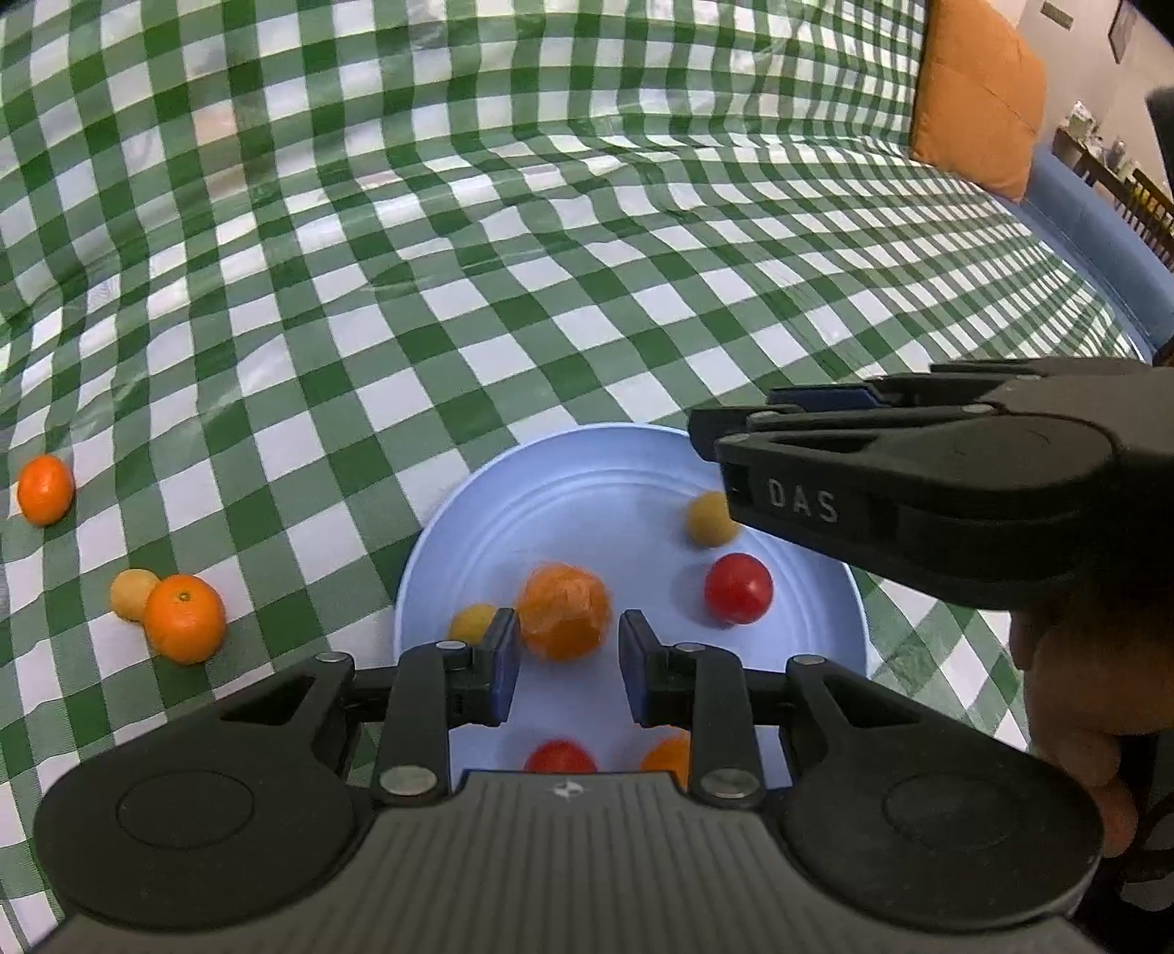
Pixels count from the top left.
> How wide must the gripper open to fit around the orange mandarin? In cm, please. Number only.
3.6
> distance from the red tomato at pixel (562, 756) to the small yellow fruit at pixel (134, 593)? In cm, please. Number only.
20.0
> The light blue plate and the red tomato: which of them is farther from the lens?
light blue plate
